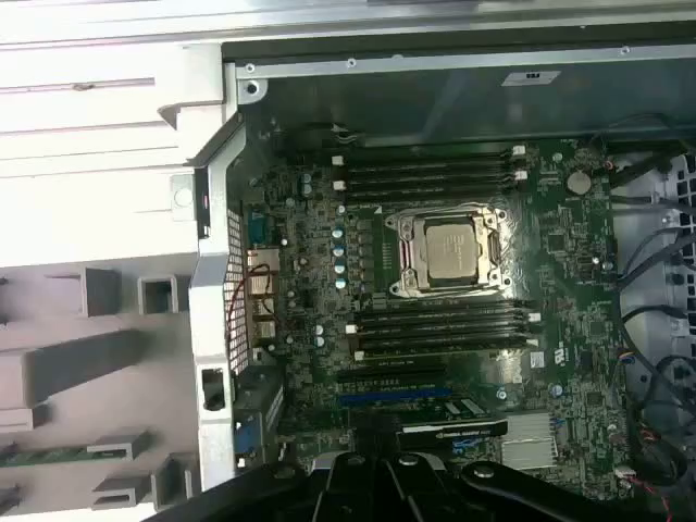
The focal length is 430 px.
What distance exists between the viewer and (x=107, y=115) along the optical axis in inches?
14.81

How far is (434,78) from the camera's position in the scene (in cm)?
23.0

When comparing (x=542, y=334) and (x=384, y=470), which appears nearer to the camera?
(x=384, y=470)

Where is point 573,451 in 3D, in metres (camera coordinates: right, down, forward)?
(0.190, 0.154, 0.356)

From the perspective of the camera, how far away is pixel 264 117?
0.853 ft

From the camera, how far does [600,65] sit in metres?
0.230

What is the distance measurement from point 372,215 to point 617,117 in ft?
0.665

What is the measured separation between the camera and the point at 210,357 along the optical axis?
20.4 centimetres

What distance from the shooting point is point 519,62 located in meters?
0.226

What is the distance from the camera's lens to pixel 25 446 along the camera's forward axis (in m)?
0.356

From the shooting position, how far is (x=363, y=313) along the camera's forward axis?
0.352 m

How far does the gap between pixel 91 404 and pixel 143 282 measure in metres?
0.123

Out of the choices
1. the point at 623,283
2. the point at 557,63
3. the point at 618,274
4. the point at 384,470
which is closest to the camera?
the point at 384,470

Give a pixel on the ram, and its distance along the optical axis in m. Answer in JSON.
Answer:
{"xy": [39, 454], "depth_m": 0.354}

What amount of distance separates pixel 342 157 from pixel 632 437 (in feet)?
1.099

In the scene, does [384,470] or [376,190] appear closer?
[384,470]

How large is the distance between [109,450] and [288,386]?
15.2 cm

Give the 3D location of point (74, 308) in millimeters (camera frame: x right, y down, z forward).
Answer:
(-230, 35, 362)
